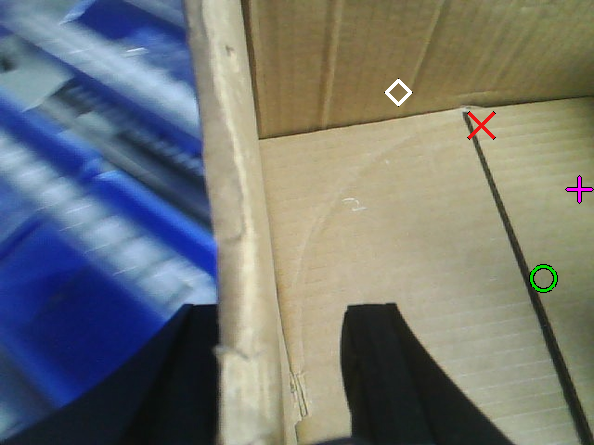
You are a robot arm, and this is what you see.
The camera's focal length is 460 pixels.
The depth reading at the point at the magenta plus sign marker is 30.0cm.
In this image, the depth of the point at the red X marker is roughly 32.1cm.
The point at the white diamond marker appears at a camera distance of 29.7cm.
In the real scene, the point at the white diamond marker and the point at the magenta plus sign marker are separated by 13.3cm, point to point.
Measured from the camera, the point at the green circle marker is 27.9cm away.
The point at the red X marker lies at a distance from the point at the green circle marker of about 11.0cm.
